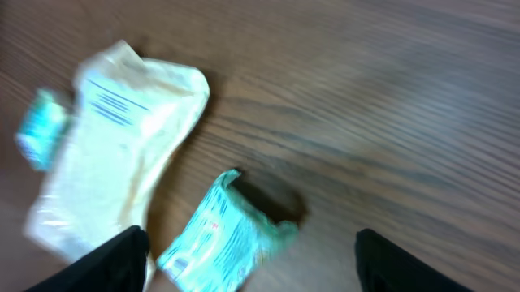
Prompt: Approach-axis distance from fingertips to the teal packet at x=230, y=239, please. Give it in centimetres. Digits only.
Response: 7.5

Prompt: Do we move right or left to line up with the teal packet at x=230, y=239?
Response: left

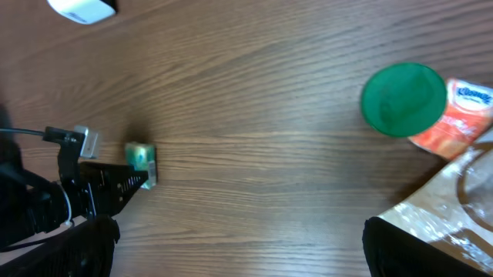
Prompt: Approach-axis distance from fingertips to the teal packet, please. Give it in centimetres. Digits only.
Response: 30.0

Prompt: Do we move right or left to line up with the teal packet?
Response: left

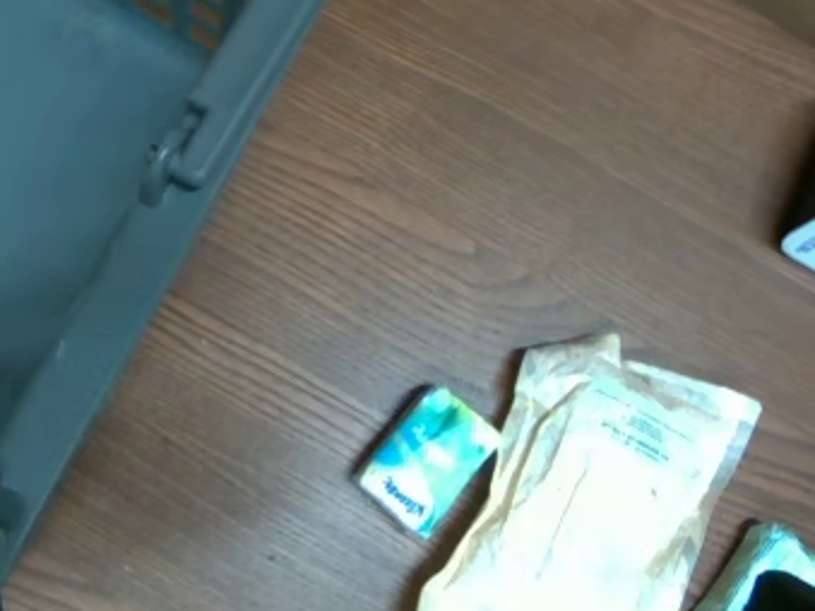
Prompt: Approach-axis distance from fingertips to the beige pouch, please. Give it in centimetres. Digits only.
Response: 25.4

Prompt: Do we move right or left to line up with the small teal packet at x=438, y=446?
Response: right

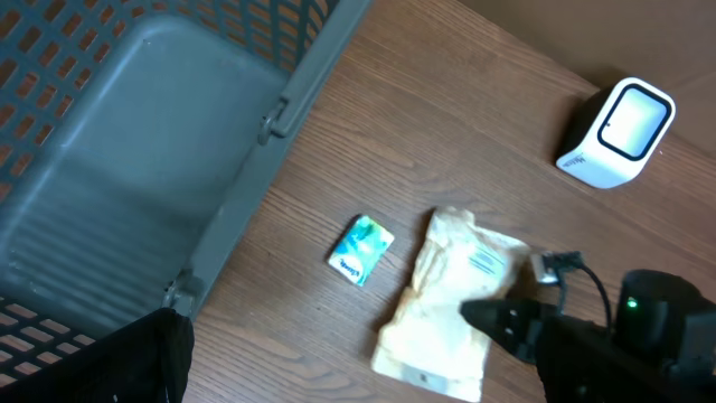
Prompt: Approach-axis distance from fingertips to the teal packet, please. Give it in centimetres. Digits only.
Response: 30.1

